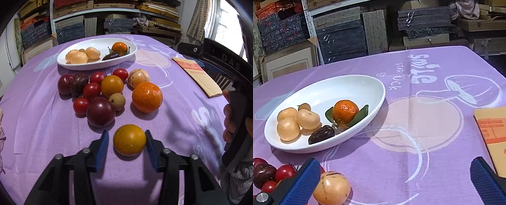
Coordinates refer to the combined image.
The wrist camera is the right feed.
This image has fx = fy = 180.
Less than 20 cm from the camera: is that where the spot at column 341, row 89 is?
Nope

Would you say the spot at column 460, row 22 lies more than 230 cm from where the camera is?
Nope

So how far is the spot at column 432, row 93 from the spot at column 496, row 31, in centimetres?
118.1

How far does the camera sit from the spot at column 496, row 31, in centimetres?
109.5

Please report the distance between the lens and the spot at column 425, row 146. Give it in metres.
0.247

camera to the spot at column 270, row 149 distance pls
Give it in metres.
0.305

